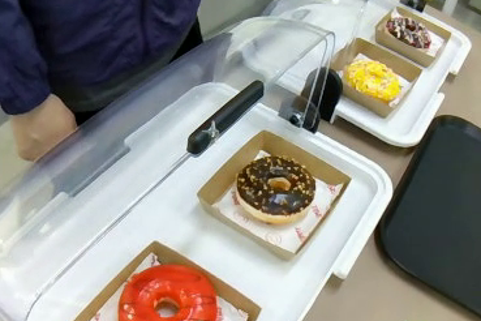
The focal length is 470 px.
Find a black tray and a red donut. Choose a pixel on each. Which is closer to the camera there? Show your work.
Black tray: at (472, 223), depth: about 58.6 cm
Red donut: at (177, 286), depth: about 43.3 cm
Comparison: 43.3 < 58.6
Closer to the camera: red donut
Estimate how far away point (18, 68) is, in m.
0.425
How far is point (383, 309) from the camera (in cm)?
49.5
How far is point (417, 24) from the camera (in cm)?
81.4
